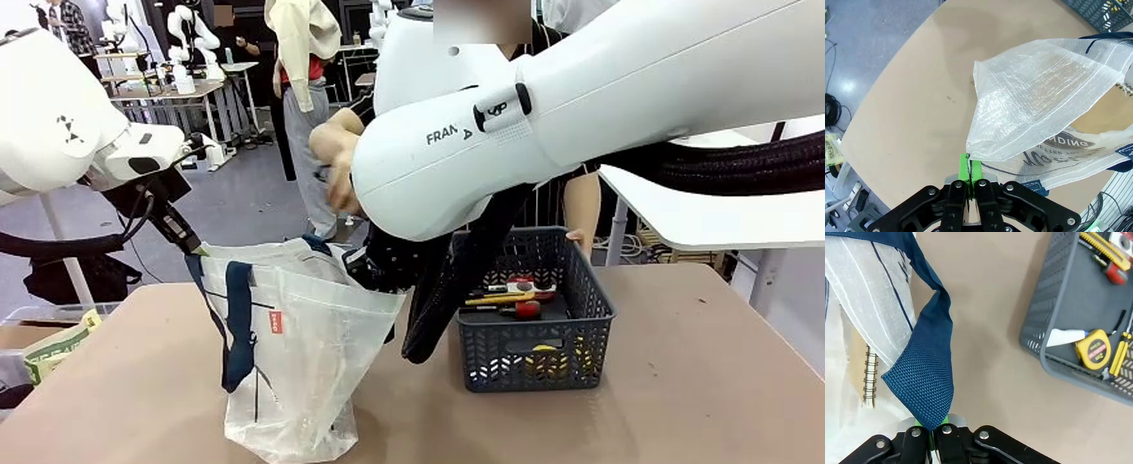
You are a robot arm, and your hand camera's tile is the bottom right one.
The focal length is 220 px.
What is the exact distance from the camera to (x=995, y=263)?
0.329 m

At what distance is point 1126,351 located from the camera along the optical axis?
32.9 cm

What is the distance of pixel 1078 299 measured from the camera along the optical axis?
332mm

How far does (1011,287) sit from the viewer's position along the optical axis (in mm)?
333

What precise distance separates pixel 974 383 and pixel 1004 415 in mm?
73

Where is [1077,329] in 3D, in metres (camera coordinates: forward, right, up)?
(0.336, 0.159, 0.030)

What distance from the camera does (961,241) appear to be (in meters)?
0.325

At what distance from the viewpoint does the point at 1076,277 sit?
1.076 feet

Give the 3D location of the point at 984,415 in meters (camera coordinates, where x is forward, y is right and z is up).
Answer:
(0.358, 0.010, -0.111)

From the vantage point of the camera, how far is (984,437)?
0.328 ft

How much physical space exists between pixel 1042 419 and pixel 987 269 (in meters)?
0.259

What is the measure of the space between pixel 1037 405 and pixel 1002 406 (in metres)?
0.058

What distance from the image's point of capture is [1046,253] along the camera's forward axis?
1.060ft

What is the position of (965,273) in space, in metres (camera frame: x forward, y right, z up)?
(0.331, -0.019, 0.114)

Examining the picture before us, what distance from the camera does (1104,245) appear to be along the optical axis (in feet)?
0.977

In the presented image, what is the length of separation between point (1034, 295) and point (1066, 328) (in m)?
0.077

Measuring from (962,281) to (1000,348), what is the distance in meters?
0.119

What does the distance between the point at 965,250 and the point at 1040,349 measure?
0.205 meters
